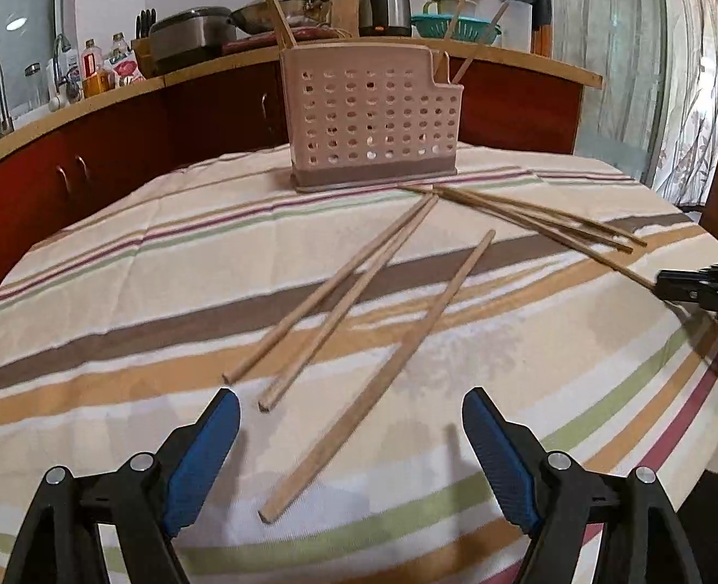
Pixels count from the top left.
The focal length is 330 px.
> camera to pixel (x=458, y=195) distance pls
30.1 cm or so.
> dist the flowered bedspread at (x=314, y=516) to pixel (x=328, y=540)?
I don't see the flowered bedspread anywhere in the frame.
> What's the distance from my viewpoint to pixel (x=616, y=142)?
About 115.7 cm.
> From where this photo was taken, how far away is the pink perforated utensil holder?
28.7 cm or so.
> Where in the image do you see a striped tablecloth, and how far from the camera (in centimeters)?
(x=134, y=302), 19.7 cm
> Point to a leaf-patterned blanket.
No leaf-patterned blanket in view, so I can't say.
